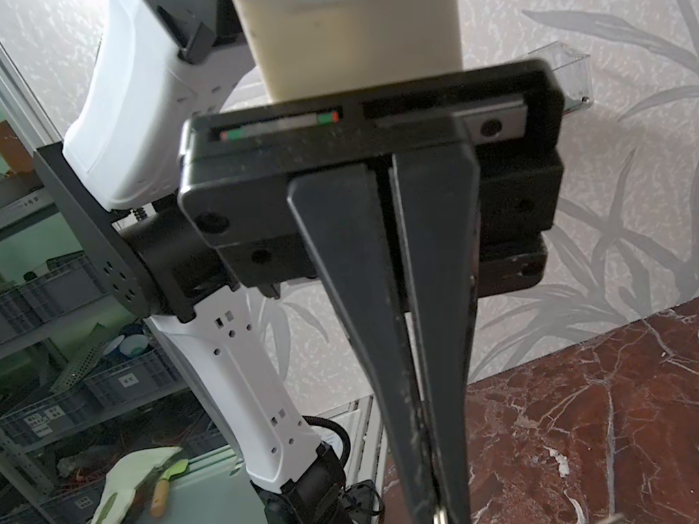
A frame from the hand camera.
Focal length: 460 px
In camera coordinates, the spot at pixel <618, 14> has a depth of 598 mm.
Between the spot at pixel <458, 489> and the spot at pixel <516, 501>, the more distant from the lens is the spot at pixel <516, 501>.
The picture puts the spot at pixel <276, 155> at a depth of 118 mm.
